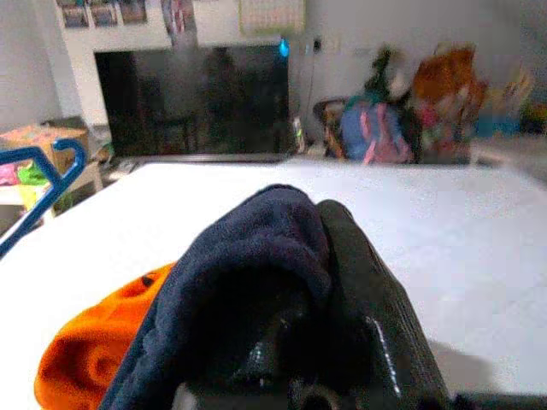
1. I'd like to know which is nearer the camera: pixel column 443, row 239 or pixel column 124, row 182.
pixel column 443, row 239
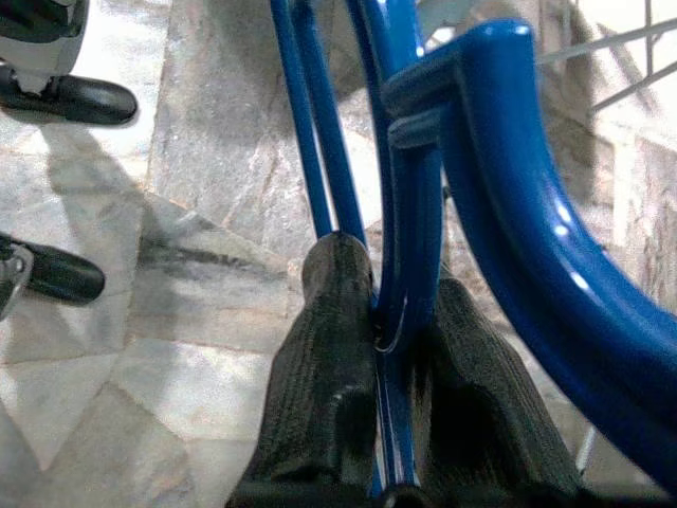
2. I'd like to know which is nearer the camera: pixel column 277, row 166 or pixel column 337, row 148.
pixel column 337, row 148
